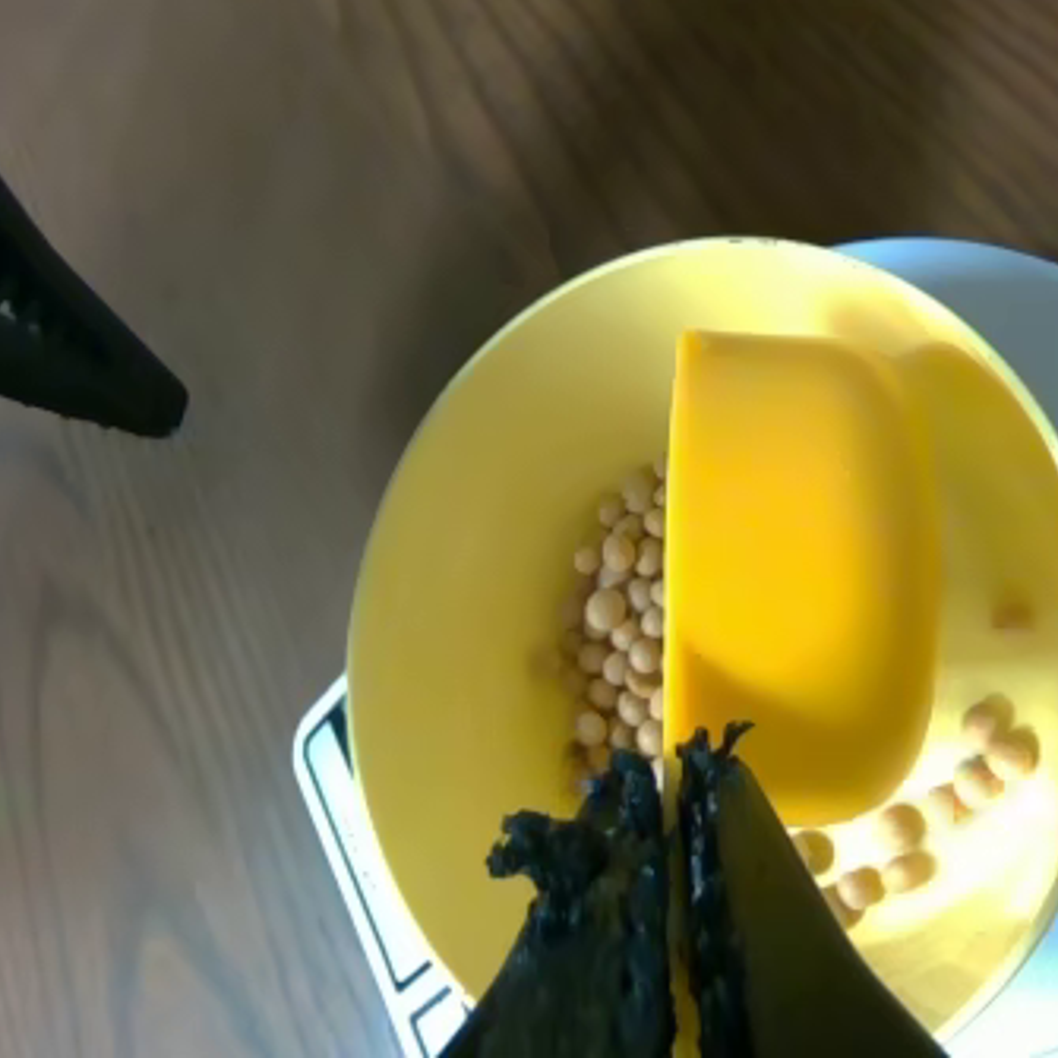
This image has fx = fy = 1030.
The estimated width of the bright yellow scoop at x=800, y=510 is 0.03 m.
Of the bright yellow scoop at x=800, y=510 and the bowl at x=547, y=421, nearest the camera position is the bright yellow scoop.
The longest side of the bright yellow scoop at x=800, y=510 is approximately 0.06 m.
